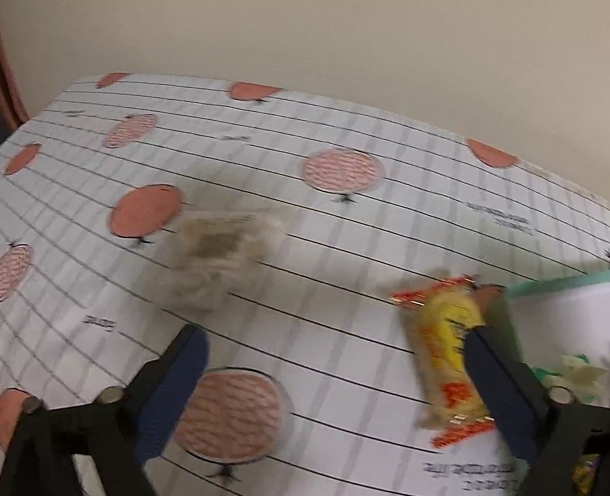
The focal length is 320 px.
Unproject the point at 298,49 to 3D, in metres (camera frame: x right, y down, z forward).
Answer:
(-0.013, -0.242, 0.341)

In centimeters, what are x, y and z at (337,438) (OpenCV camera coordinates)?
(1.6, 10.6, 15.6)

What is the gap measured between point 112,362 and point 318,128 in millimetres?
281

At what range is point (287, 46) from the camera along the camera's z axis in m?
0.342

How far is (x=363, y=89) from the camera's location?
1.150 feet

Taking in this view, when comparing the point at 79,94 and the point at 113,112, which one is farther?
the point at 79,94

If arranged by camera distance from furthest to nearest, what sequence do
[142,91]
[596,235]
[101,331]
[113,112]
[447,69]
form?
1. [142,91]
2. [113,112]
3. [447,69]
4. [596,235]
5. [101,331]

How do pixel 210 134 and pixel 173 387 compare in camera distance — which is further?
pixel 210 134

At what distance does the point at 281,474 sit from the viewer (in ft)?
0.473

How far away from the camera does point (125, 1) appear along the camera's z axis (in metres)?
0.379

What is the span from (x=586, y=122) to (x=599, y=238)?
150 millimetres

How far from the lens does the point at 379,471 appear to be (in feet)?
0.471

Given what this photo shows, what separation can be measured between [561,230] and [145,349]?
0.367 meters

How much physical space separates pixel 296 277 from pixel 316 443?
108mm

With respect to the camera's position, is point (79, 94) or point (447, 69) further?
point (79, 94)

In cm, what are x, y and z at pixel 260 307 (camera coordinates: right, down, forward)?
(-2.9, 3.8, 20.4)

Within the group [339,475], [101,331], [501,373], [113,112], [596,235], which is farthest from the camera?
[113,112]

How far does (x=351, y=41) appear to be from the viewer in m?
0.317

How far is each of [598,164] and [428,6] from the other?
0.993 feet

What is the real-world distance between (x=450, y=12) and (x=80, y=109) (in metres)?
0.517

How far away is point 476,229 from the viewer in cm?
24.0

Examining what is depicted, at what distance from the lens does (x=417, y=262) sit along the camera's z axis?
222 mm

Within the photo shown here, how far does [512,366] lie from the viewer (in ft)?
0.241
